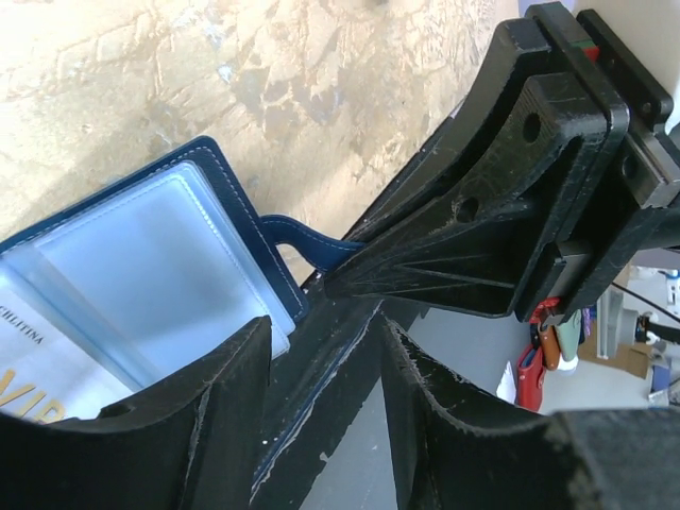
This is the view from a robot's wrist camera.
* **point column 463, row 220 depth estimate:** 136 mm.
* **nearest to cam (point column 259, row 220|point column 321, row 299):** Point column 259, row 220.
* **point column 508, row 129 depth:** 119 mm.
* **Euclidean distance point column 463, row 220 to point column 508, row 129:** 31 mm.
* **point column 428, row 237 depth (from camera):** 146 mm.
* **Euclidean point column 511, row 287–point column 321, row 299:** 133 mm.
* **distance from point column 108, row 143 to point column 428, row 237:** 129 mm.
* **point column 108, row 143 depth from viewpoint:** 161 mm.
